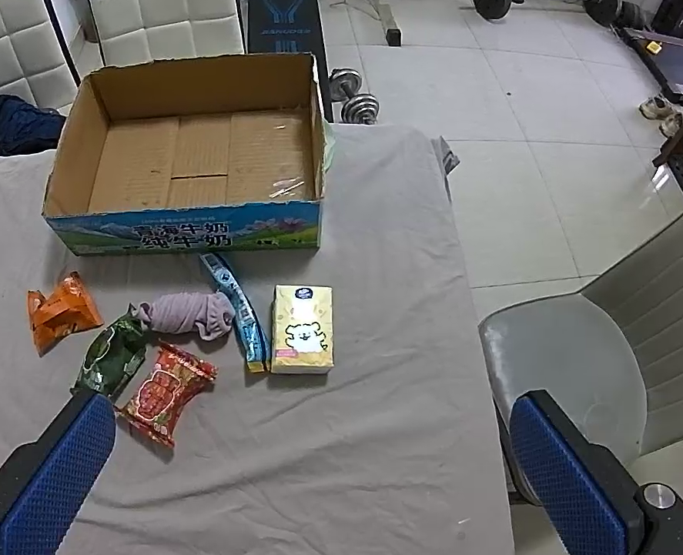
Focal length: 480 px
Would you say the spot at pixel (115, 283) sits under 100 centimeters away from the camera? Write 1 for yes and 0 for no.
1
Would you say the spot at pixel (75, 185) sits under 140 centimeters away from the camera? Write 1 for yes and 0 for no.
1
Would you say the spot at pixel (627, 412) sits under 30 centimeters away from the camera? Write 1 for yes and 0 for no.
0
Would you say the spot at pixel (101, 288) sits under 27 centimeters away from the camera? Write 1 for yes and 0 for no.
0
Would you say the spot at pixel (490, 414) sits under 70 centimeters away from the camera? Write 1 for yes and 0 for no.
1
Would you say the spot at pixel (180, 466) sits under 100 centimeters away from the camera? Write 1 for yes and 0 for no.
1
